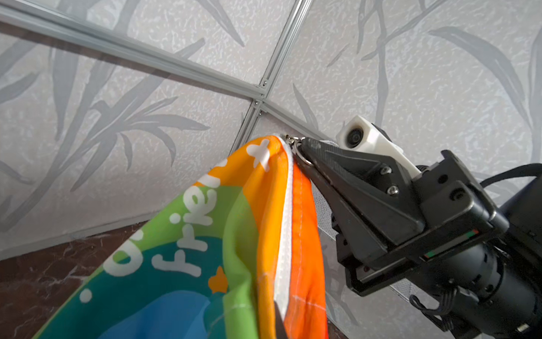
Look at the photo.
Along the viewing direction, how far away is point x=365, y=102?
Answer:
0.685 m
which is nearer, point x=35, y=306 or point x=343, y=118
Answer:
Point x=35, y=306
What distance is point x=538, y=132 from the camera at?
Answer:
0.537 m
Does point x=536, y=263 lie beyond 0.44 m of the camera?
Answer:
No
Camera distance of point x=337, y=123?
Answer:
0.721 m
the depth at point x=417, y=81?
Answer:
0.628 m
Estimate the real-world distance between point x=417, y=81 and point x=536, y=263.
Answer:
0.543 m
